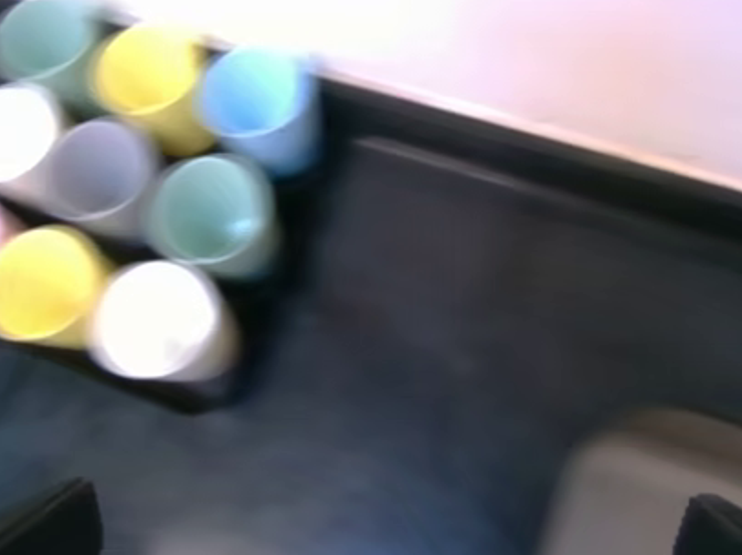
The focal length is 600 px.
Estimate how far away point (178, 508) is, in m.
0.418
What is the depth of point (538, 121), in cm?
41.3
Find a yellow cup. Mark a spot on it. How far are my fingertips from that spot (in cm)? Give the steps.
Where the fingertips would meet: at (395, 498), depth ≈ 9.9 cm
Yellow cup: at (50, 271), depth ≈ 38.4 cm
Ahead = object depth − fingertip depth = 38.4 − 9.9 = 28.5 cm
Right of the fingertips ≈ -22.2 cm
Down from the fingertips ≈ -5.8 cm
Straight-line distance = √(ahead² + right² + down²) = √(28.5² + (-22.2)² + (-5.8)²) = 36.6 cm
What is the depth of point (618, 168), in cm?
40.8
